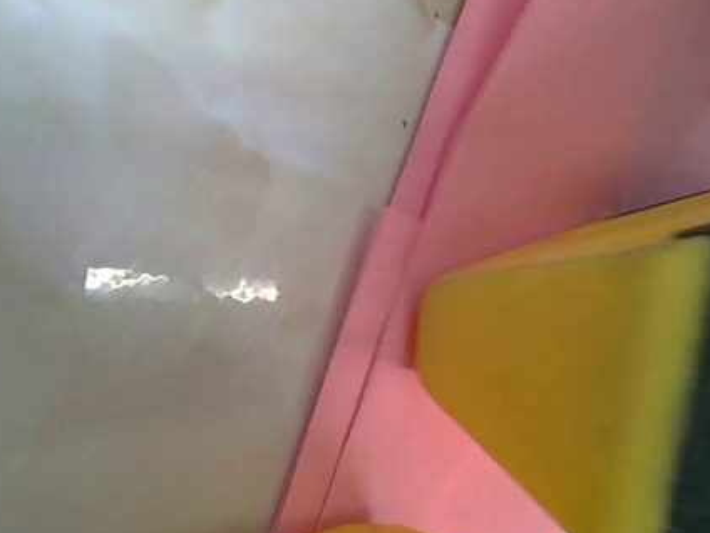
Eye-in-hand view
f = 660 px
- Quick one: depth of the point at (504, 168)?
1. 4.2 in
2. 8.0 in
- 1. 4.2 in
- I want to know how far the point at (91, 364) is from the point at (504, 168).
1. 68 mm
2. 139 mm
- 1. 68 mm
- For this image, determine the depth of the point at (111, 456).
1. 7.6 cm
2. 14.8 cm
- 1. 7.6 cm
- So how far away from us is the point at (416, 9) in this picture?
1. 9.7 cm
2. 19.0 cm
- 1. 9.7 cm
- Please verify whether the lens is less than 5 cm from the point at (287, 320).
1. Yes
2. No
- 2. No
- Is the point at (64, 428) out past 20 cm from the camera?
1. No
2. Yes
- 1. No
